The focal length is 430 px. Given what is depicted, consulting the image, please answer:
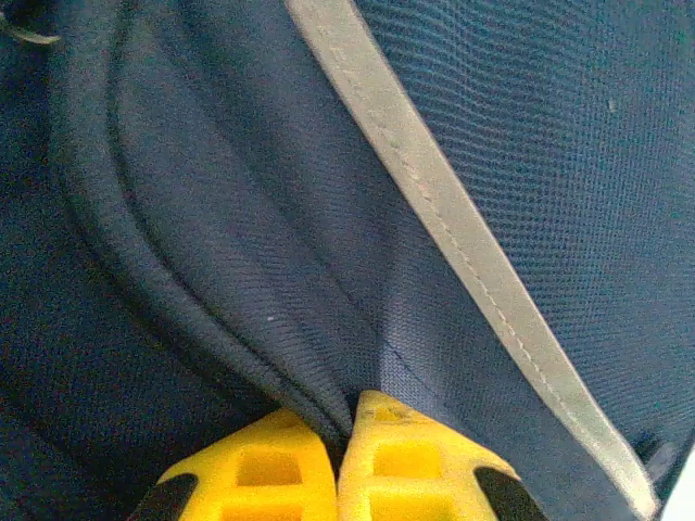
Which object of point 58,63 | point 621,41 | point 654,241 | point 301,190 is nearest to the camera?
point 58,63

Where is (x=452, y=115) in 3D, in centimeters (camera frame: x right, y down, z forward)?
(2.2, -3.0, 8.7)

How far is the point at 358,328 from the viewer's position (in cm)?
9.2

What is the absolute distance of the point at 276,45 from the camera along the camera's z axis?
0.074 metres

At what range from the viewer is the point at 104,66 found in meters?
0.063

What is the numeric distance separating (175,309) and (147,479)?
3.7 cm

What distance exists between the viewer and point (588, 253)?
0.363 ft

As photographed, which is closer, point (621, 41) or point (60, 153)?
point (60, 153)

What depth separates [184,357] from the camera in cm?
7.8

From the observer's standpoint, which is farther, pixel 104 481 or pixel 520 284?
pixel 520 284

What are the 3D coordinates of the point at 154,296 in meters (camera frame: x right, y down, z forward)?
(-0.030, 0.006, 0.068)

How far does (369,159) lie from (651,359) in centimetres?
11.5

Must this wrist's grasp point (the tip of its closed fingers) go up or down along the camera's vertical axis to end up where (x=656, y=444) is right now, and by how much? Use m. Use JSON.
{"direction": "down", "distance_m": 0.028}

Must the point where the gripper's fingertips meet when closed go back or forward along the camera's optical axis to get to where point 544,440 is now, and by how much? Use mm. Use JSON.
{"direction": "forward", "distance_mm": 30}

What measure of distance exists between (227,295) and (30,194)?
0.113ft

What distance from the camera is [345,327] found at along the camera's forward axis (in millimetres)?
89

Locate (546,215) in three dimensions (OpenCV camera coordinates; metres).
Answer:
(0.049, -0.011, 0.103)

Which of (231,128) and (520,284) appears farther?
(520,284)

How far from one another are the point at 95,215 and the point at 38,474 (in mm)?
46

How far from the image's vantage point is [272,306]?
7.5 centimetres

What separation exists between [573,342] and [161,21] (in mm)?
120

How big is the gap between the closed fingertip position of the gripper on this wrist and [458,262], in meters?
0.043

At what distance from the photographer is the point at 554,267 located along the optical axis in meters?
0.107

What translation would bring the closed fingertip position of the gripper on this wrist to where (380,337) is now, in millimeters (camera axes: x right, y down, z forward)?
(7, -18, 2)

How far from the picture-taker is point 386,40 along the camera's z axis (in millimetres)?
78

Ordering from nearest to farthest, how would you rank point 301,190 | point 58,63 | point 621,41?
point 58,63
point 301,190
point 621,41

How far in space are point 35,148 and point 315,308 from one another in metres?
0.054
